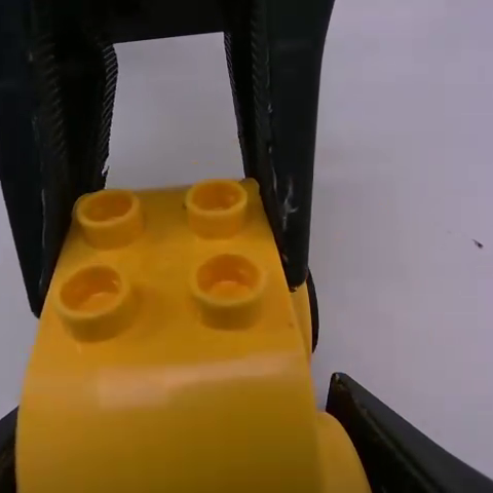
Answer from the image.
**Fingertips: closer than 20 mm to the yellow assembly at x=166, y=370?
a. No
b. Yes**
a. No

